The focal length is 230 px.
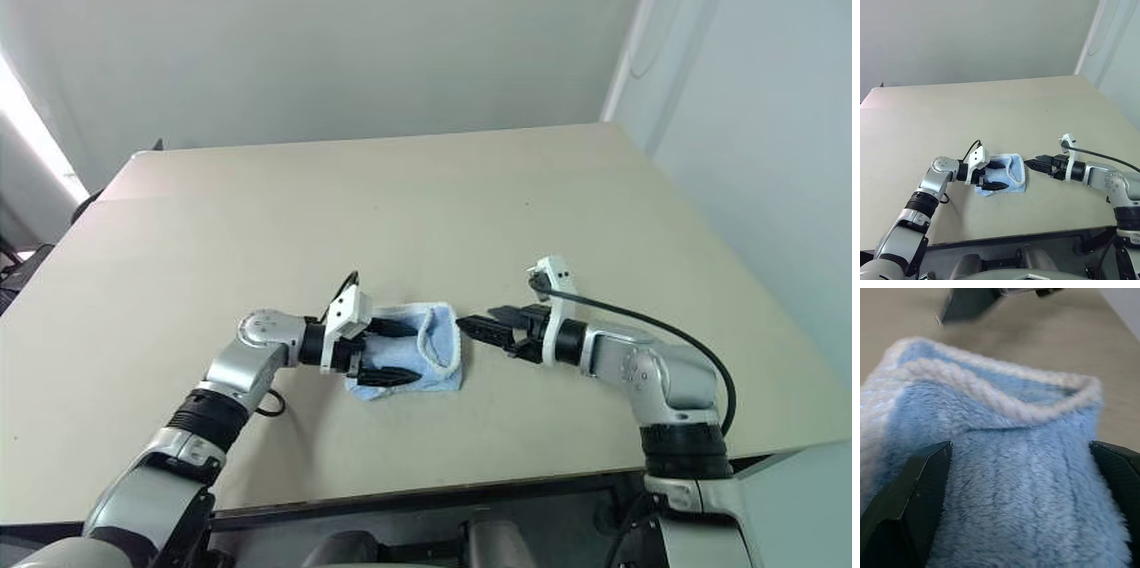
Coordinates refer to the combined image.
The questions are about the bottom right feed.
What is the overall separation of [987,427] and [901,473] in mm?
45

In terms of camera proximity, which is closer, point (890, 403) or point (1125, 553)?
point (1125, 553)

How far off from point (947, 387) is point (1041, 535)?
72mm

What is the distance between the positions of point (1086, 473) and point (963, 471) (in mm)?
49

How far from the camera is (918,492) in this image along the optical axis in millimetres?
65

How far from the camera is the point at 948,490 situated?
8.8cm

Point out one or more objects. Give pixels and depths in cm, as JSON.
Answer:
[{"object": "fluffy towel", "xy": [1017, 480], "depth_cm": 8.6}]

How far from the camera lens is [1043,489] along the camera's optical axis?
8.2 cm

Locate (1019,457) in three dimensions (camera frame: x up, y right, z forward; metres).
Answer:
(-0.012, 0.008, 0.093)

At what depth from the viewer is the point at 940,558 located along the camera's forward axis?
0.069 metres

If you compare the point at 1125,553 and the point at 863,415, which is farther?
the point at 863,415

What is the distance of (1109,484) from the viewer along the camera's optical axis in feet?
0.281

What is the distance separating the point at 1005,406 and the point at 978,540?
2.16 inches

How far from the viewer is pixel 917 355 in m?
0.109

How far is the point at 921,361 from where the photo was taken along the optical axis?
0.104 meters

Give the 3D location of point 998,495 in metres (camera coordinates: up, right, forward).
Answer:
(-0.025, 0.000, 0.083)

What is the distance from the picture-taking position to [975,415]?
105 mm
